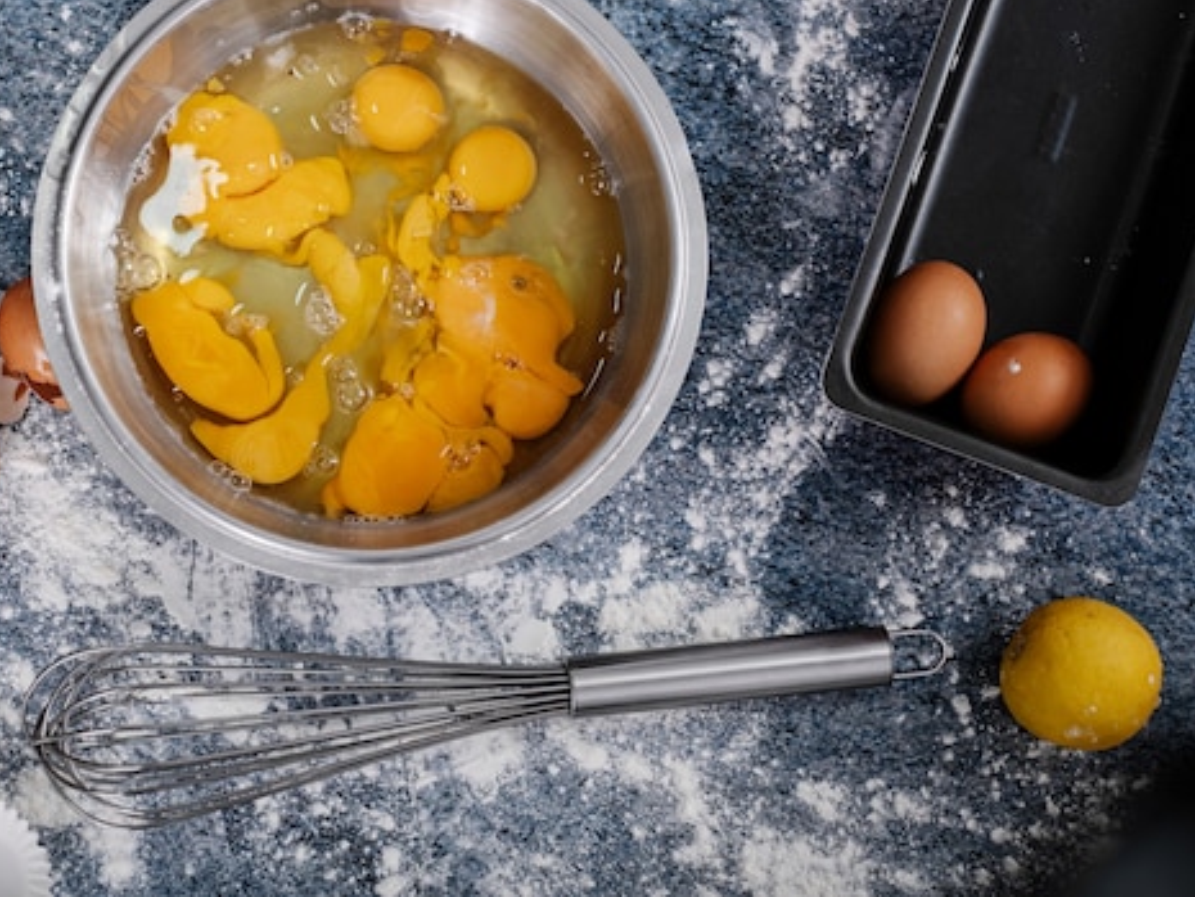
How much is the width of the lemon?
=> ~0.056 m.
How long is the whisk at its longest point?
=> ~0.333 m.
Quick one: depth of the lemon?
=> ~0.833 m.
